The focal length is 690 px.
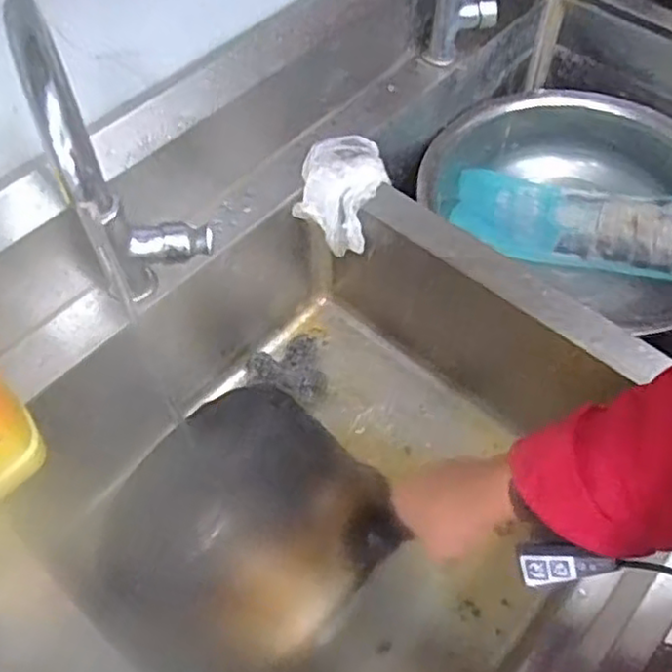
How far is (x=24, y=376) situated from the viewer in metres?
0.774

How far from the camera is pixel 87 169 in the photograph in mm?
628

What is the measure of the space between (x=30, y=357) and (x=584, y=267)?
29.53 inches

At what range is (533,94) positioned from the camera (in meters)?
1.148

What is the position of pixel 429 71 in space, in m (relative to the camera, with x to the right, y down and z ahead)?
(0.140, -0.395, 1.024)

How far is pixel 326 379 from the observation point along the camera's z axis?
100.3 centimetres

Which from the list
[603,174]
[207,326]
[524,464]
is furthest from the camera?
[603,174]

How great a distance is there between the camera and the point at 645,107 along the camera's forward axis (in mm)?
1105

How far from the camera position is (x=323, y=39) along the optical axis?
86.8 centimetres

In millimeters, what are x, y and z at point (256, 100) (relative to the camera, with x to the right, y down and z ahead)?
(-99, -296, 872)

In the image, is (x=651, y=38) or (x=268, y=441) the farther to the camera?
(x=651, y=38)

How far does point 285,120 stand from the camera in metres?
0.910

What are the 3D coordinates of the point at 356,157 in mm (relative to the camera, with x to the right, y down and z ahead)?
(26, -229, 882)

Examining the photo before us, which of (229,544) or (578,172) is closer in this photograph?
(229,544)

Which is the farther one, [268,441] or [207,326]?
[207,326]

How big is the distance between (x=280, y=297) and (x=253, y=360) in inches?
4.40

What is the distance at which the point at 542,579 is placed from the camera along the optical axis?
18.76 inches

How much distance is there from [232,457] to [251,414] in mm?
53

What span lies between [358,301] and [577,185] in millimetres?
410

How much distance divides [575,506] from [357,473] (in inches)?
10.13

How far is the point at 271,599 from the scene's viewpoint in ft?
2.014

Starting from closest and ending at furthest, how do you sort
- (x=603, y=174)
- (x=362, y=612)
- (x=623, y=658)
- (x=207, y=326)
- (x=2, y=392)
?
(x=623, y=658)
(x=2, y=392)
(x=362, y=612)
(x=207, y=326)
(x=603, y=174)

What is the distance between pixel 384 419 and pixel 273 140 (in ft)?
1.361
